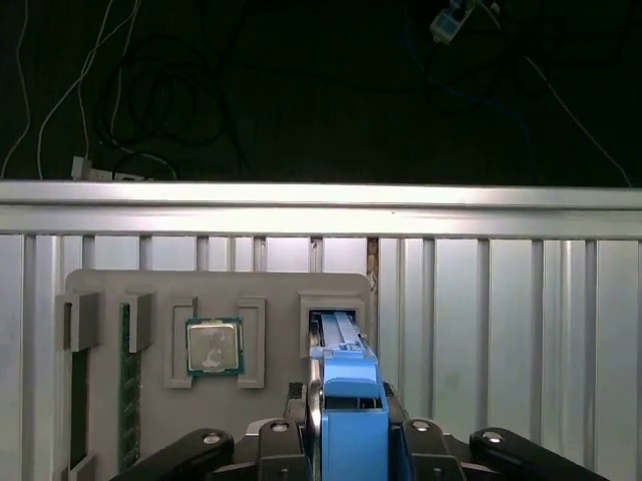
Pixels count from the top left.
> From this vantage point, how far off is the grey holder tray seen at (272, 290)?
Around 270 millimetres.
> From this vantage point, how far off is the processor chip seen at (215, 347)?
Around 257 millimetres.
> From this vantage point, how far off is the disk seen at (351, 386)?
Around 136 millimetres.
